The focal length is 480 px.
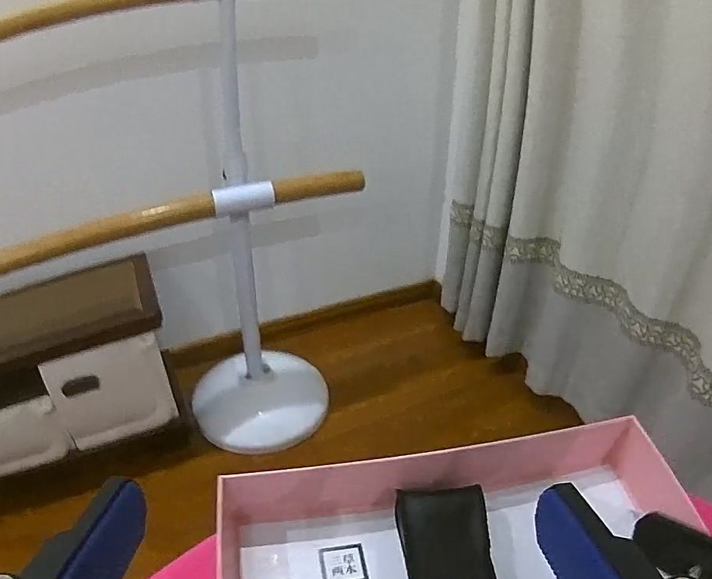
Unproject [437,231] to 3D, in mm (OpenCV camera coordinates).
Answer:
(285, -204, 1698)

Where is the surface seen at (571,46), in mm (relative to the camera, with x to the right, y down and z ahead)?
(515, -595, 994)

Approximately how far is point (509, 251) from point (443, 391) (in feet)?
1.57

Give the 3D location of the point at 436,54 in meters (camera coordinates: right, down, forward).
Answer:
(0.239, -0.703, 1.330)

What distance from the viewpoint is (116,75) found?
94.5 centimetres

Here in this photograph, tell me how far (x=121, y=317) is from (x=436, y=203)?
3.480 ft

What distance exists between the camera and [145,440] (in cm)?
126.1

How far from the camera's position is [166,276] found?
1.28 metres

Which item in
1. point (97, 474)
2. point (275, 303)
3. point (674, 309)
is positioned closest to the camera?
point (674, 309)

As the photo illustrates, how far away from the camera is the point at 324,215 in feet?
4.77

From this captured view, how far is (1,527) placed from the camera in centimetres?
96.4

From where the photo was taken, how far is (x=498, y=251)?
140.5 cm

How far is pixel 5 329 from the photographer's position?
38.43 inches

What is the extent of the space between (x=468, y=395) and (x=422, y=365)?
0.619ft

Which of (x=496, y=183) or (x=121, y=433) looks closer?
(x=121, y=433)

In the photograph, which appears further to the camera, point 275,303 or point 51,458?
point 275,303

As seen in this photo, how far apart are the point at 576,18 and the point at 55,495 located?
182.1cm

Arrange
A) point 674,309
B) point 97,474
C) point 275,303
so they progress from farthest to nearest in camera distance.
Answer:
point 275,303 → point 97,474 → point 674,309

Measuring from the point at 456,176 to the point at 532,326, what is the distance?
20.62 inches

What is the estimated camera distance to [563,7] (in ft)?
3.08

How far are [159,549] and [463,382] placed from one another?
103.1cm

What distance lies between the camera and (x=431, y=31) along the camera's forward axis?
1.28 metres
